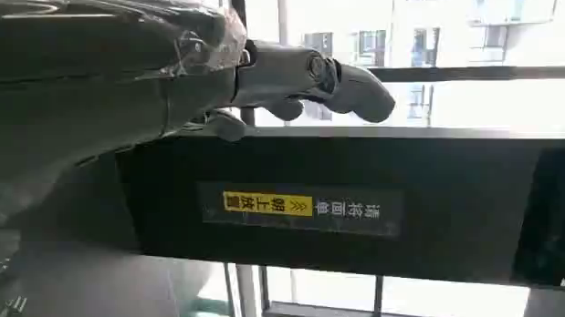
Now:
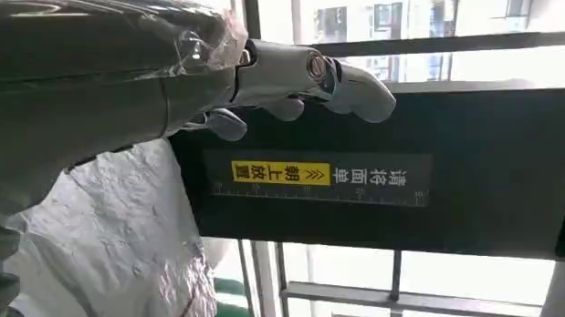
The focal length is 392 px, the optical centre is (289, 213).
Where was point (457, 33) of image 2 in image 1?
[438, 62]
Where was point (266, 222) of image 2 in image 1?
[252, 247]
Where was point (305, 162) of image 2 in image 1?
[290, 195]
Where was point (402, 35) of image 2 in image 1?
[386, 61]
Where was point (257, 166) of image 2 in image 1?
[247, 197]
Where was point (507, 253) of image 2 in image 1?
[469, 279]
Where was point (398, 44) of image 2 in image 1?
[381, 71]
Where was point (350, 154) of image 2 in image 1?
[331, 187]
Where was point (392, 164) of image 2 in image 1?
[368, 198]
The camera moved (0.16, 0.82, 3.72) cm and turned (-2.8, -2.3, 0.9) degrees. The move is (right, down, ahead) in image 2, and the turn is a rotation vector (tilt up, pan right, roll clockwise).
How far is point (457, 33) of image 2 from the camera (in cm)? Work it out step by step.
Same point in image 1: (438, 62)
Lens distortion: small
With the camera's turn undone = (438, 62) rotated by (2.8, 2.3, -0.9) degrees = (457, 34)
Parallax in y = 34 - 33 = 1 px, too small to triangulate
Depth by eye ≈ 217.3 cm
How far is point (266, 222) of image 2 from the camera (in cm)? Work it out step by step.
Same point in image 1: (252, 247)
Lens distortion: small
With the camera's turn undone = (252, 247) rotated by (2.8, 2.3, -0.9) degrees = (268, 228)
Parallax in y = 228 - 222 = 6 px, too small to triangulate
Depth by eye ≈ 39.5 cm
